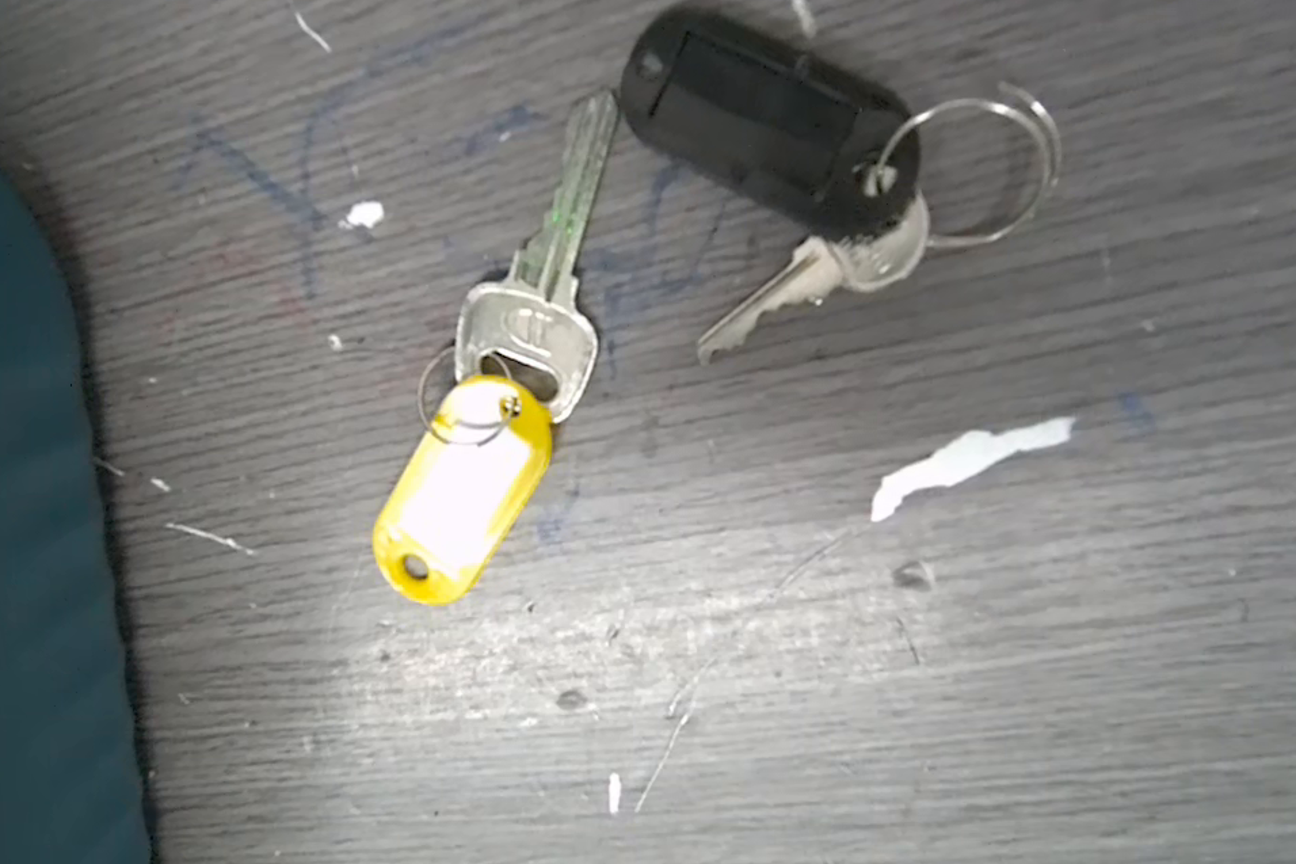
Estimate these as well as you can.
For the black-tagged key at pixel <780, 124>, the stationary target, which direction must the yellow tag at pixel <481, 457> be moved horizontally in the image? Answer: right
is the yellow tag at pixel <481, 457> too wide for a gripper opening of 4.9cm? (yes/no) Answer: no
Given the black-tagged key at pixel <780, 124>, is the yellow tag at pixel <481, 457> down or up from it in the picture? Answer: down
